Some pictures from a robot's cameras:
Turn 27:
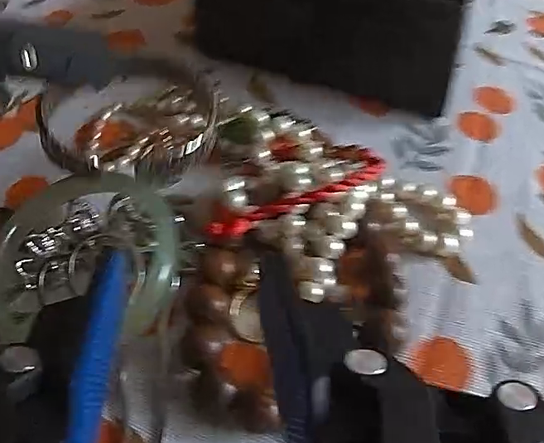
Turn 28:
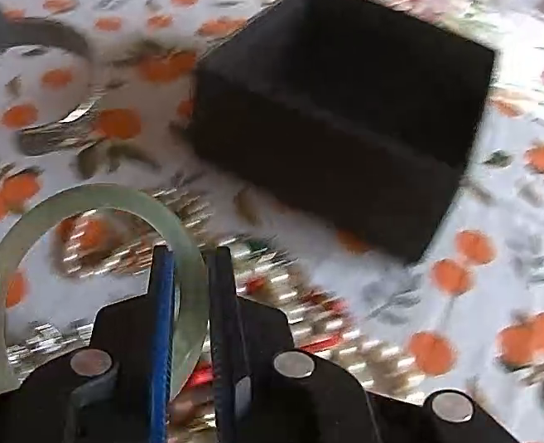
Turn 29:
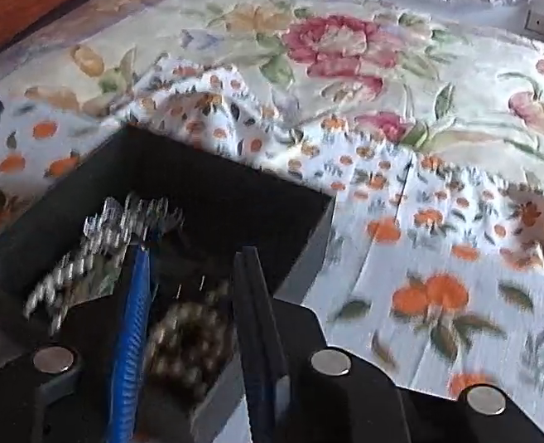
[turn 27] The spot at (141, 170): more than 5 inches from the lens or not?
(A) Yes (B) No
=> (A) Yes
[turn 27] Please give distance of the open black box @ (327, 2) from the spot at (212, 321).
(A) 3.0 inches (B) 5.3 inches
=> (B) 5.3 inches
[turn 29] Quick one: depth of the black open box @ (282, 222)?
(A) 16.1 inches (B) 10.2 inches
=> (B) 10.2 inches
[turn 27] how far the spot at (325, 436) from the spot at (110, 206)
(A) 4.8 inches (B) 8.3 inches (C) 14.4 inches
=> (A) 4.8 inches
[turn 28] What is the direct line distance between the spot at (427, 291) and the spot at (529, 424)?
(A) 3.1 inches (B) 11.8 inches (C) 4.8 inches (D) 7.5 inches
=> (A) 3.1 inches
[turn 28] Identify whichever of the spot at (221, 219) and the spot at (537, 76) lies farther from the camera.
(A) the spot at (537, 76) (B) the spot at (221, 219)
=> (A) the spot at (537, 76)
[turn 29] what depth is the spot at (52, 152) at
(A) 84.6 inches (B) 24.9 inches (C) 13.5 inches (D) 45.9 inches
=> (C) 13.5 inches
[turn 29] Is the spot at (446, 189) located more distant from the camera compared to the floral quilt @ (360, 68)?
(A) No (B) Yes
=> (A) No
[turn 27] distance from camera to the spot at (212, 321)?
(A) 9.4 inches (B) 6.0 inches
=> (B) 6.0 inches
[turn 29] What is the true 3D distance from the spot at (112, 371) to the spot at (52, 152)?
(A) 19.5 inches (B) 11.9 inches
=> (B) 11.9 inches
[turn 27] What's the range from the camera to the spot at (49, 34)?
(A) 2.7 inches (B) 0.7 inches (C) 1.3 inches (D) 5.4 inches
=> (D) 5.4 inches
